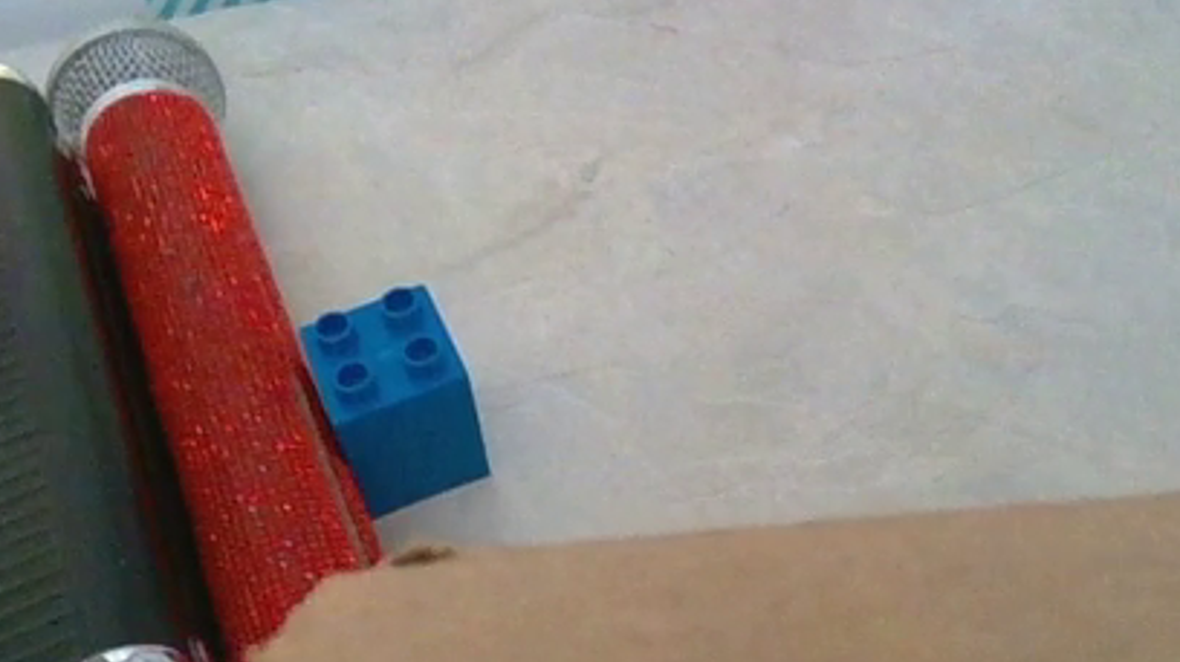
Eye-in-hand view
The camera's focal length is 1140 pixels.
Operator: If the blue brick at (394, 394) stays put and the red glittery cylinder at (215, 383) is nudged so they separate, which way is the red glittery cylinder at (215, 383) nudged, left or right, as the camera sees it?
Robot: Left
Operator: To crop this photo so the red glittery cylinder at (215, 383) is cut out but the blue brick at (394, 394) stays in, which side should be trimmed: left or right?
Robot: Left
